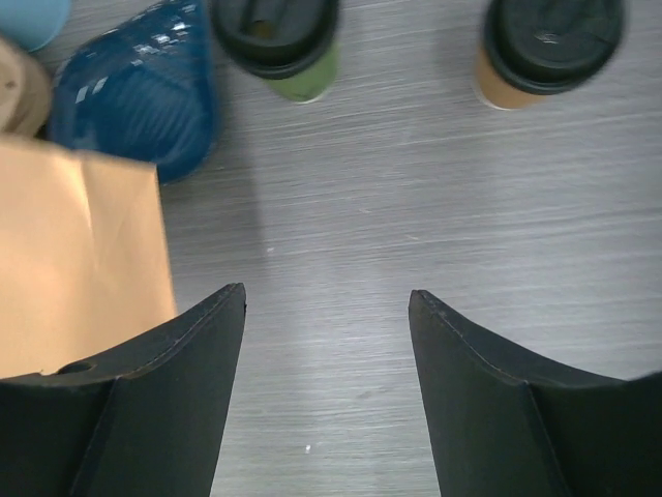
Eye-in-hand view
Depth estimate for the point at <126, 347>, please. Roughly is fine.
0.09m

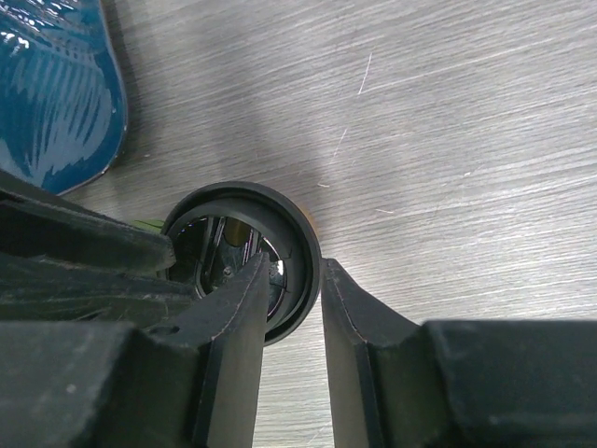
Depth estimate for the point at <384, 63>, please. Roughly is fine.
0.25m

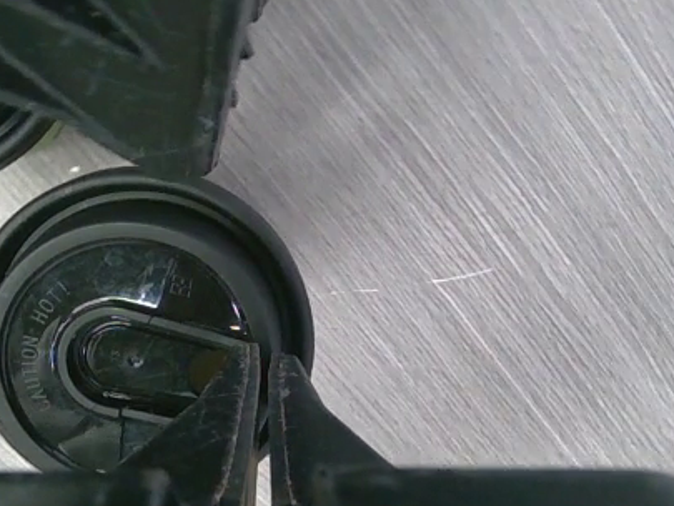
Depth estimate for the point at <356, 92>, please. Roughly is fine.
0.27m

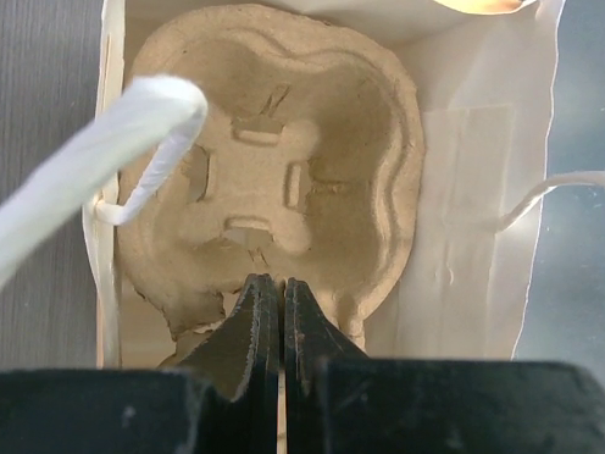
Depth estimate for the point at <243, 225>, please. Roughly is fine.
0.19m

